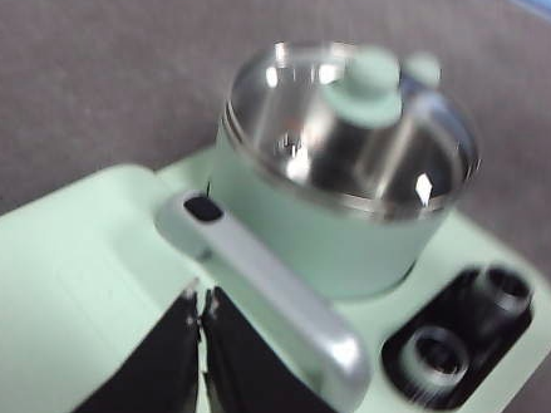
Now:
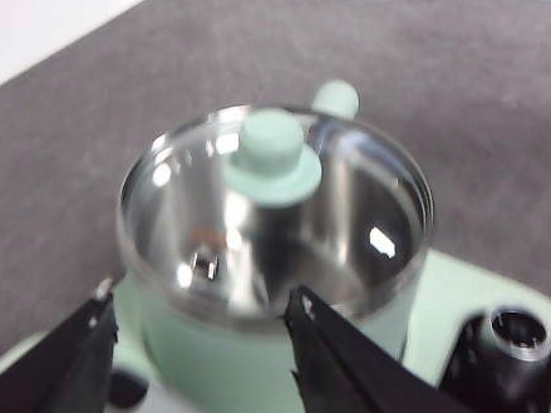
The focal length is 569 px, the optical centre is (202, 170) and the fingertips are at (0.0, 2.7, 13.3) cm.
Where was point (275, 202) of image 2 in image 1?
[356, 120]
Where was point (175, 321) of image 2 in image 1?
[253, 178]
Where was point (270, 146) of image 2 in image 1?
[372, 75]
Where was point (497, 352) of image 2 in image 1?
[484, 296]
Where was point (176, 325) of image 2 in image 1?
[252, 182]
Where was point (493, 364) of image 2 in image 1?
[478, 303]
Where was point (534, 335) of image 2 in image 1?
[519, 291]
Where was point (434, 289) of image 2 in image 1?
[449, 239]
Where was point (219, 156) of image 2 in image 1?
[318, 79]
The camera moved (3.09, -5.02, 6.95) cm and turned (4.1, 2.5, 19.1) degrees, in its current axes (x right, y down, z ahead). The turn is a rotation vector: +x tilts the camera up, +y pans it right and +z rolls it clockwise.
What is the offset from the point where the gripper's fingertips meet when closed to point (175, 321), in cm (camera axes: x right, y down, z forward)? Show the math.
Match in image 1: (253, 178)
Lens distortion: small
Corrected for the turn = (253, 178) rotated by (-4.1, -2.5, -19.1) degrees = (235, 205)
Shift in y = 205 - 321 = -116 px
Pixels from centre = 205 - 170 = 35 px
Depth = (focal length × move down - pixels from centre × move ahead) / shift = (569 × (-5.02) - 35 × 6.95) / (-116) = (-2856.38 - 243.25) / (-116) = -3099.63 / (-116) = 26.7 cm
Right of the camera = (x - centre x) × depth / focal length = (175 - 202) × 26.7 / 569 = -1.3 cm
Down from the camera = (y - centre y) × depth / focal length = (321 - 170) × 26.7 / 569 = 7.1 cm
From the fingertips = (right, down, depth) - fingertips = (-1.3, 7.1, 26.7) - (0.0, 2.7, 13.3) = (-1.3, 4.4, 13.4) cm
Between the fingers? no
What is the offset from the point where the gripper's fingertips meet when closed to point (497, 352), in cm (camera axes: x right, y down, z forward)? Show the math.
Match in image 1: (484, 296)
Lens distortion: small
Corrected for the turn = (484, 296) rotated by (-4.1, -2.5, -19.1) degrees = (489, 240)
Shift in y = 240 - 352 = -112 px
Pixels from centre = 240 - 170 = 70 px
Depth = (focal length × move down - pixels from centre × move ahead) / shift = (569 × (-5.02) - 70 × 6.95) / (-112) = (-2856.38 - 486.5) / (-112) = -3342.88 / (-112) = 29.8 cm
Right of the camera = (x - centre x) × depth / focal length = (497 - 202) × 29.8 / 569 = 15.4 cm
Down from the camera = (y - centre y) × depth / focal length = (352 - 170) × 29.8 / 569 = 9.5 cm
From the fingertips = (right, down, depth) - fingertips = (15.4, 9.5, 29.8) - (0.0, 2.7, 13.3) = (15.4, 6.8, 16.5) cm
Between the fingers? no
